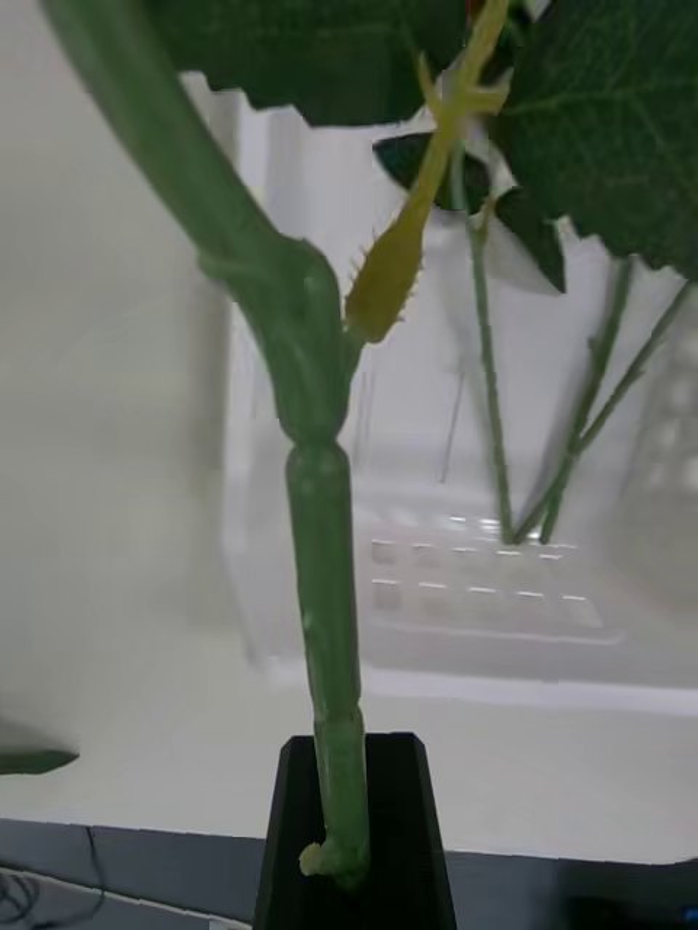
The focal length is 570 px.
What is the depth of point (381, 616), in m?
0.268
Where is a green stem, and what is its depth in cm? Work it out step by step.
Position in the image: (599, 350)
Opposite edges: (537, 523), (630, 286)
Size in the image = √((630 - 537)² + (523 - 286)²) = 255 px
Physical size ≈ 13.5 cm
Depth = focal length × physical size / size in the image = 570 × 13.5 / 255 = 30.2 cm
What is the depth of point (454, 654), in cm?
25.1
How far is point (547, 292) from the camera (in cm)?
29.2
